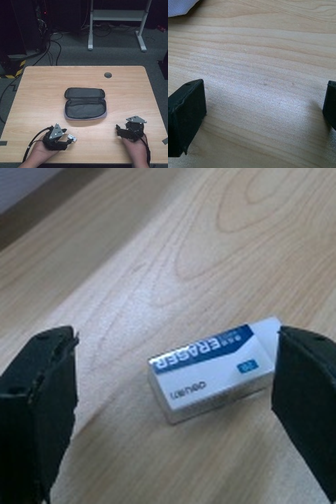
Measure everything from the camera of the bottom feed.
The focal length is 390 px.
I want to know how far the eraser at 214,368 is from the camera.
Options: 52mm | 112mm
112mm
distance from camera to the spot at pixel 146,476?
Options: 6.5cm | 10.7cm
10.7cm
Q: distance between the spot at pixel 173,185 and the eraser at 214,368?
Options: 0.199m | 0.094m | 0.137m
0.094m
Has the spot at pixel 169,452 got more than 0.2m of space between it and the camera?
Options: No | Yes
No
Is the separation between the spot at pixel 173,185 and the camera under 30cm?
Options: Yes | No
Yes
